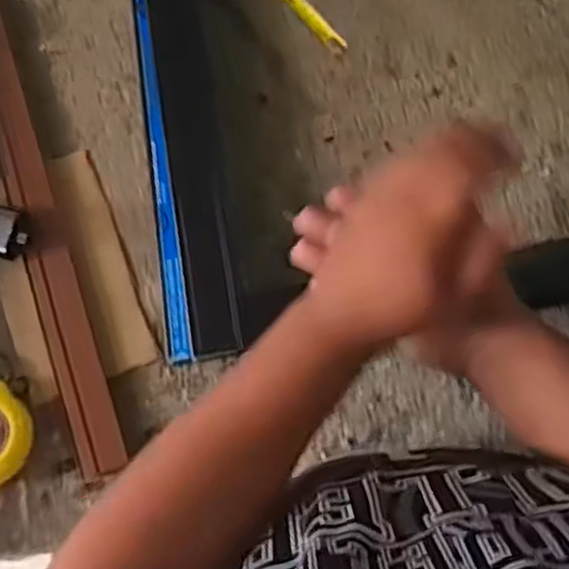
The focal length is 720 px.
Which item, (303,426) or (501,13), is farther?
(501,13)

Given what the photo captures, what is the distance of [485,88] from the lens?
0.72 meters

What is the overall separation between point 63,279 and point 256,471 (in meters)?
0.31

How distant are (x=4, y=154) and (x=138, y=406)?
27.6 cm

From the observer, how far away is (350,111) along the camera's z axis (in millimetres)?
712

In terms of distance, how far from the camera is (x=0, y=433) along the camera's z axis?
59.6 cm

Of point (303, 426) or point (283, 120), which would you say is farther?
point (283, 120)

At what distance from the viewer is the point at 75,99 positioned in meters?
0.71

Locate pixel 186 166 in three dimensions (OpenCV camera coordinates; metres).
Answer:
(-0.089, -0.108, 0.643)

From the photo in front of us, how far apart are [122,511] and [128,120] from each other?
420 mm

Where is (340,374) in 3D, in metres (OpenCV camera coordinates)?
(0.034, 0.053, 0.443)

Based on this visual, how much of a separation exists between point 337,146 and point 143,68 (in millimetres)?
206

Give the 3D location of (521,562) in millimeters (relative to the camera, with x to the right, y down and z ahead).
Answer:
(94, 109, 298)

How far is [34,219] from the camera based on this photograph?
2.178 ft

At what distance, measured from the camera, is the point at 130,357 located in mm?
653

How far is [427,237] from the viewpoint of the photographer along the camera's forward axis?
41.3 centimetres

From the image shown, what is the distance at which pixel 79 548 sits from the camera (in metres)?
0.39

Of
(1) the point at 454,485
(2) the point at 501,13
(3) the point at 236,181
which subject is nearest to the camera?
(1) the point at 454,485

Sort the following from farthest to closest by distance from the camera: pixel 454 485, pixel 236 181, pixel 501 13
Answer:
pixel 501 13
pixel 236 181
pixel 454 485

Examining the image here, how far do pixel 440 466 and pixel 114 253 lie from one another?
375 millimetres

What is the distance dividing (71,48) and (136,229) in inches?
8.35

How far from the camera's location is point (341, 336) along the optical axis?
43.8 centimetres

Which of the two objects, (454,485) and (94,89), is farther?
(94,89)
